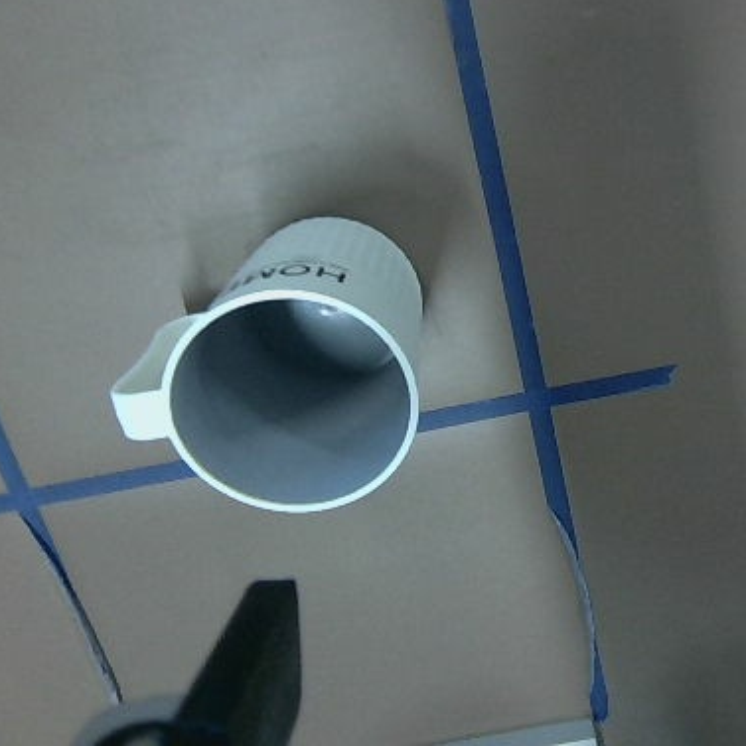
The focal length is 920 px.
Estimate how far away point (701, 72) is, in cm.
36.5
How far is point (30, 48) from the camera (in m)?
0.351
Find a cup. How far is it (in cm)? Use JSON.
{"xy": [291, 421], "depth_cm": 36.1}
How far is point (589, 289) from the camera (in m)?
0.395
